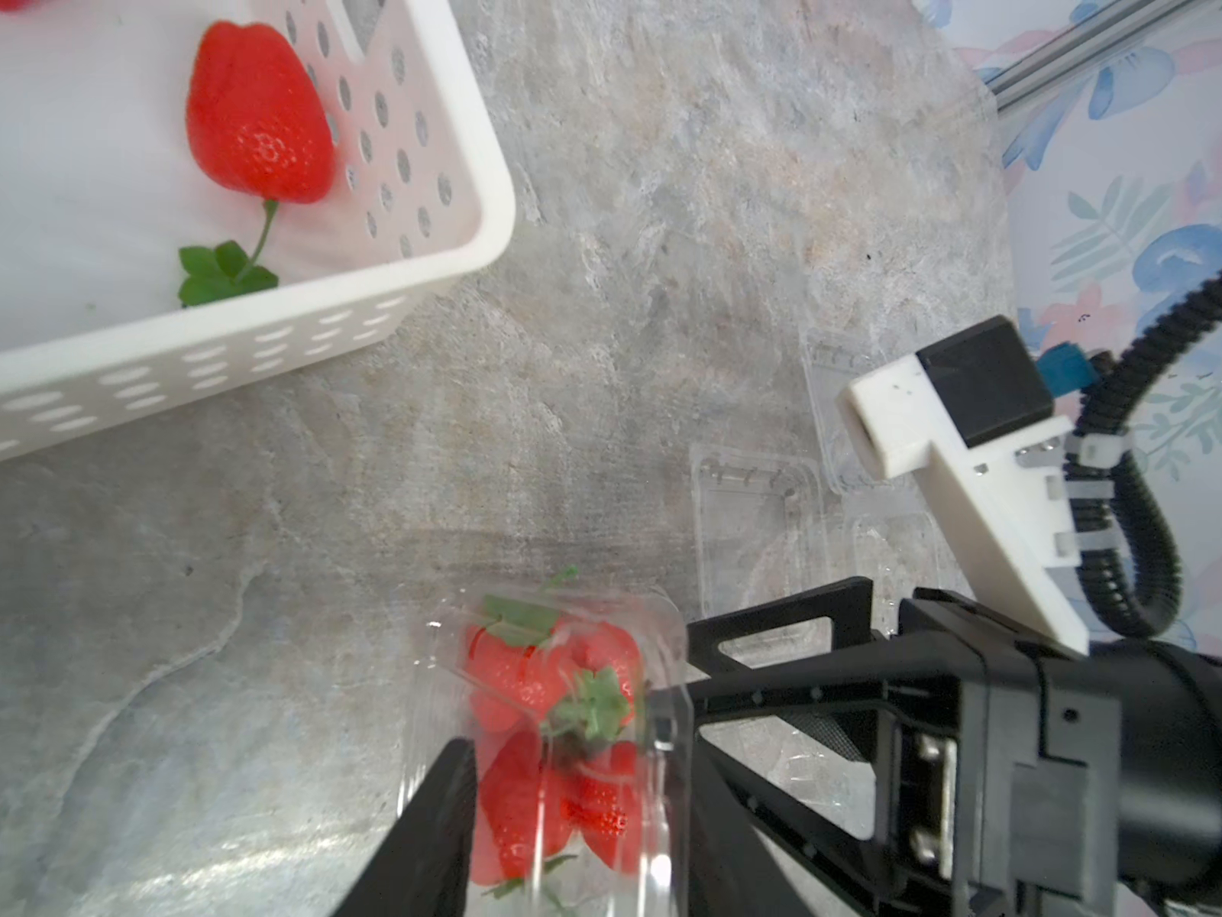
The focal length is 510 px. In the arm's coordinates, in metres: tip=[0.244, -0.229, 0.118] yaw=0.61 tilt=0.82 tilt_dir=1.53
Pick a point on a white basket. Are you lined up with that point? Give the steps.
White basket: pixel (32, 192)
Going straight down, the gripper lands at: (413, 661)
Gap right in the picture: about -0.110 m
Gap up in the picture: about 0.128 m
Picture right, in the arm's axes = (cos(yaw), sin(yaw)) = (cos(0.61), sin(0.61)) = (0.820, 0.573)
Picture up, in the arm's axes = (-sin(yaw), cos(yaw)) = (-0.573, 0.820)
Move = gap right * picture right + gap up * picture up = -0.110 * (0.820, 0.573) + 0.128 * (-0.573, 0.820) = (-0.164, 0.042) m
New position = tip + move = (0.244, -0.229) + (-0.164, 0.042) = (0.080, -0.187) m
Length of the move = sqrt((-0.164)^2 + 0.042^2) = 0.169 m
Lined up (within 0.02 m)? 0.169 >= 0.02, so no
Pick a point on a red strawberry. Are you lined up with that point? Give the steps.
Red strawberry: pixel (261, 144)
Going straight down, the gripper lands at: (413, 661)
Gap right in the picture: about -0.058 m
Gap up in the picture: about 0.142 m
Picture right, in the arm's axes = (cos(yaw), sin(yaw)) = (cos(0.61), sin(0.61)) = (0.820, 0.573)
Picture up, in the arm's axes = (-sin(yaw), cos(yaw)) = (-0.573, 0.820)
Move = gap right * picture right + gap up * picture up = -0.058 * (0.820, 0.573) + 0.142 * (-0.573, 0.820) = (-0.129, 0.083) m
New position = tip + move = (0.244, -0.229) + (-0.129, 0.083) = (0.115, -0.146) m
Length of the move = sqrt((-0.129)^2 + 0.083^2) = 0.153 m
Lined up (within 0.02 m)? 0.153 >= 0.02, so no
